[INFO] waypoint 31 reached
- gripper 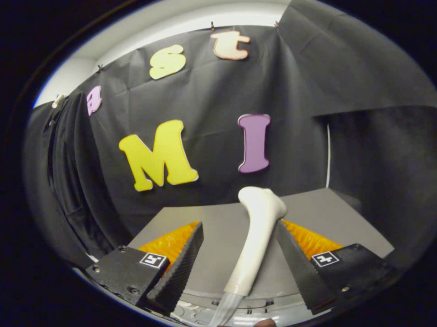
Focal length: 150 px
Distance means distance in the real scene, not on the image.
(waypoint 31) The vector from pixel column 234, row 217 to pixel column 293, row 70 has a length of 70.4cm.
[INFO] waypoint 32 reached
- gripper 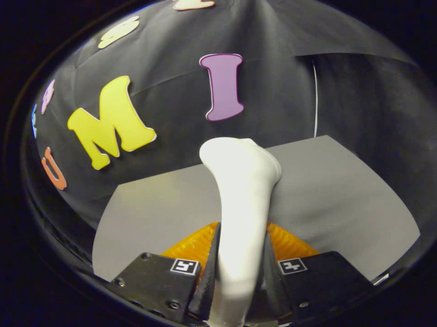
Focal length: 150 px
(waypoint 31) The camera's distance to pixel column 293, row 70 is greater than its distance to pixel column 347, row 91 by 21.2cm.
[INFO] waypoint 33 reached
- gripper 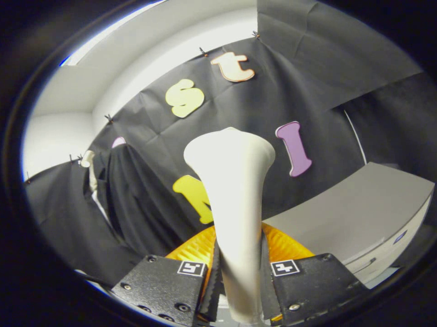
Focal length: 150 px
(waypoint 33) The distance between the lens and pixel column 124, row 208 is 28.8cm.
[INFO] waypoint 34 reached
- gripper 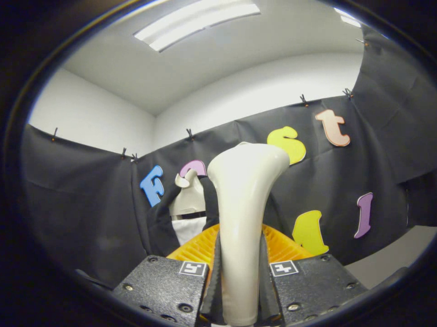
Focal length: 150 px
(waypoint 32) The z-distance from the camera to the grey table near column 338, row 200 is 11.9cm.
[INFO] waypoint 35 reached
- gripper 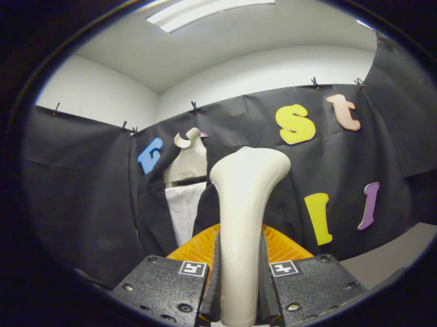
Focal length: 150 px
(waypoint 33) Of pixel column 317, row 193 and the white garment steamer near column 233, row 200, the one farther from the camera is pixel column 317, row 193.
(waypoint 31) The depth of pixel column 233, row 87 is 55.1cm.
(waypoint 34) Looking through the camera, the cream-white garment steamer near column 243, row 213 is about 10.6cm away.
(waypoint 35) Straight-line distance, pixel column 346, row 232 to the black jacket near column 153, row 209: 79.5cm.
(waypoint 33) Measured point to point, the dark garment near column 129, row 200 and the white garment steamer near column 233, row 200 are 30.7cm apart.
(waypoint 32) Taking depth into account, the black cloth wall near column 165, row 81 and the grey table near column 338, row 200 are 54.0cm apart.
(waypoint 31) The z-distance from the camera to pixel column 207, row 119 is 59.2cm.
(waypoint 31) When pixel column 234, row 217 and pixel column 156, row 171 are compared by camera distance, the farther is pixel column 156, row 171.
